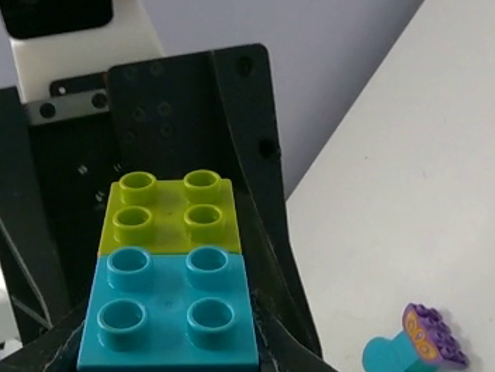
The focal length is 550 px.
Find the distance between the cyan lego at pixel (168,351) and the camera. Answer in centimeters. 9.8
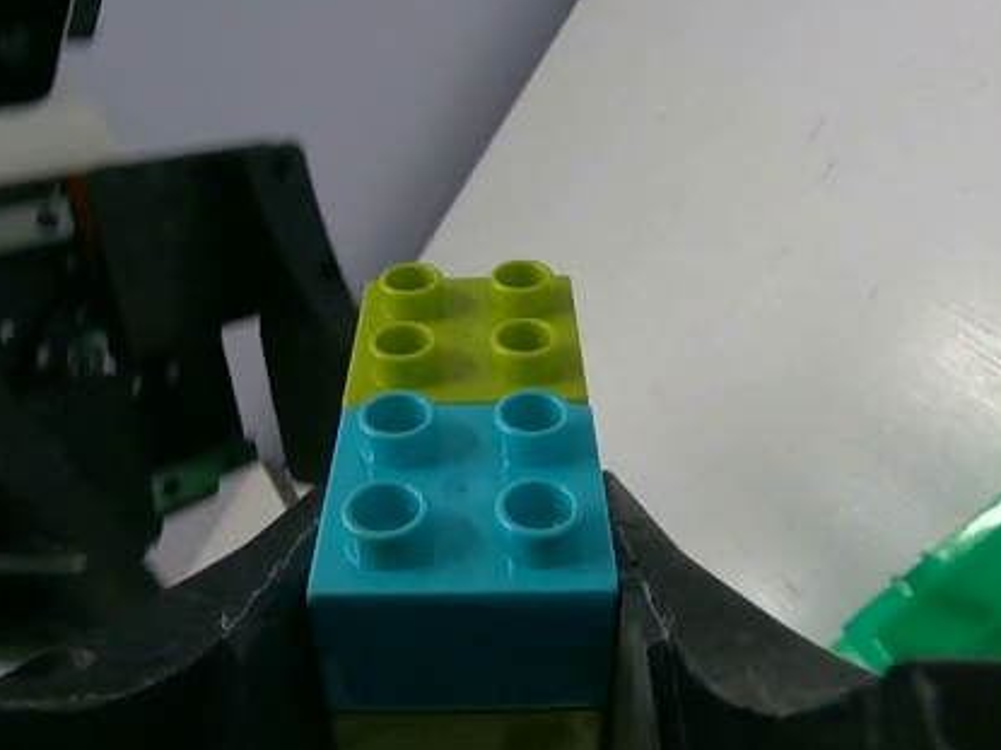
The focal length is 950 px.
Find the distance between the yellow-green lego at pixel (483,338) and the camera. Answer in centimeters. 13.2
